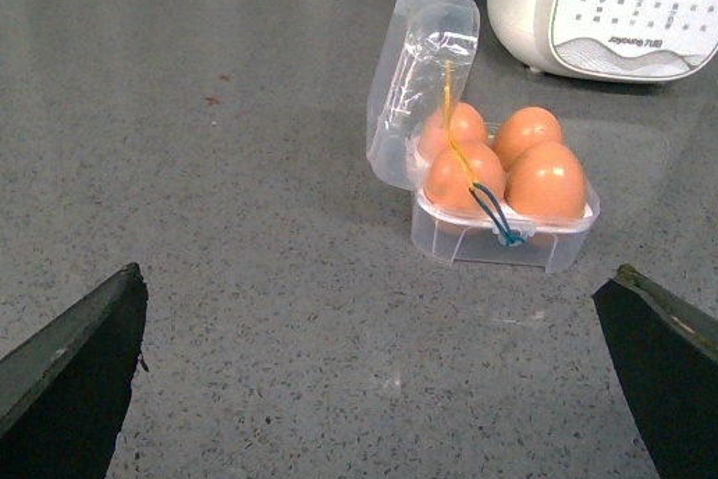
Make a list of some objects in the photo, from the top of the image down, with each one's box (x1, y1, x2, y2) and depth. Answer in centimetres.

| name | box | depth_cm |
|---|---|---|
| brown egg | [417, 102, 487, 162] | 32.0 |
| brown egg | [493, 107, 564, 171] | 32.4 |
| brown egg | [423, 141, 505, 216] | 29.1 |
| brown egg | [505, 142, 587, 219] | 28.5 |

